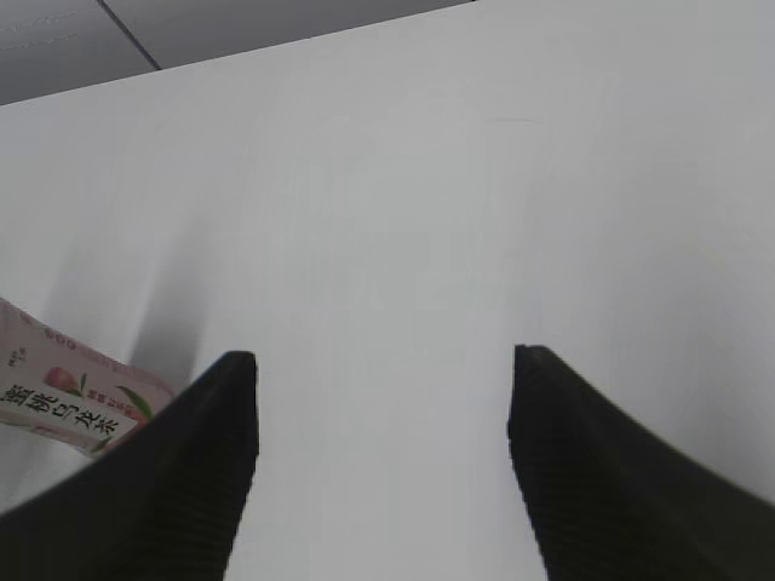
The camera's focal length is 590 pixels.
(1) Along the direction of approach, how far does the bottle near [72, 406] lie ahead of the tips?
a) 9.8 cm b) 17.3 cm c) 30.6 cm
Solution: b)
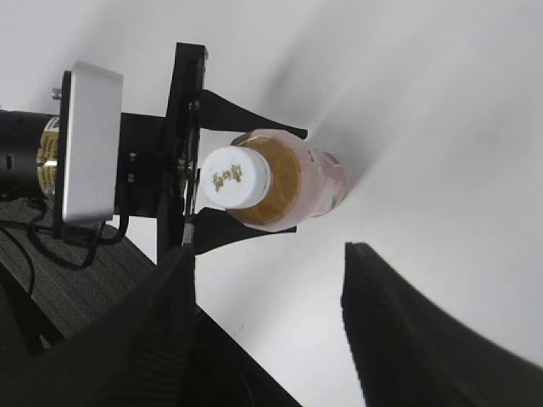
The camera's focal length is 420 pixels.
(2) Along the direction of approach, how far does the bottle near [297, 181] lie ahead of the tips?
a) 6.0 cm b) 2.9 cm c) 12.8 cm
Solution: c)
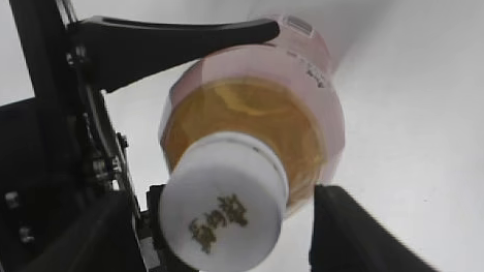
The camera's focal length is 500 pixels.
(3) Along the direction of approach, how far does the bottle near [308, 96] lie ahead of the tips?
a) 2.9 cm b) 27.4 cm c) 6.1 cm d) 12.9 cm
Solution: c)
